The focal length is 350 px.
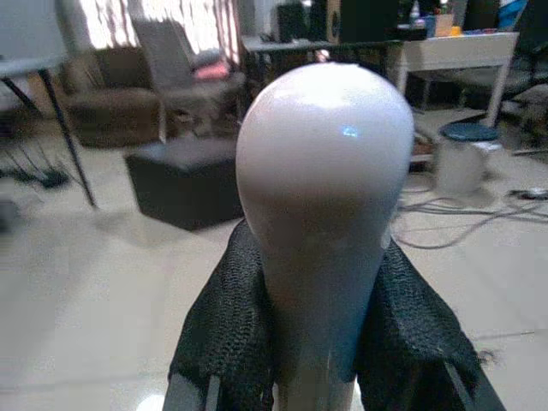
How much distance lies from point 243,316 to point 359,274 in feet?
0.07

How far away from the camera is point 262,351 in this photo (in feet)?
0.19

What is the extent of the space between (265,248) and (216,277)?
0.02 meters

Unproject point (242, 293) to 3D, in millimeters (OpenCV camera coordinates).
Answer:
(-6, 15, 61)

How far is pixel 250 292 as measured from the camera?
6.1 cm

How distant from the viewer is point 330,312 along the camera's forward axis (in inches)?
2.30

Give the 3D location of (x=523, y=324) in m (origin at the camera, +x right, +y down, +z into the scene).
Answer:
(0.639, 0.304, 0.901)

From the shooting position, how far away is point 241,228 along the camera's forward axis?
76 mm

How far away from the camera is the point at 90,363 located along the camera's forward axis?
33.22 inches

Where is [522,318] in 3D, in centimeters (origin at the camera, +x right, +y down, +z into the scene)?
(64.9, 29.1, 91.8)

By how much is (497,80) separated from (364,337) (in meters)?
1.79

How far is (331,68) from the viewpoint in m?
0.06

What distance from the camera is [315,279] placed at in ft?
0.18

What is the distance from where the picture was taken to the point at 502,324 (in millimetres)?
905

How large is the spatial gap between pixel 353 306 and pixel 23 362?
108.5 cm

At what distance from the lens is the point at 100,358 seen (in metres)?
0.85
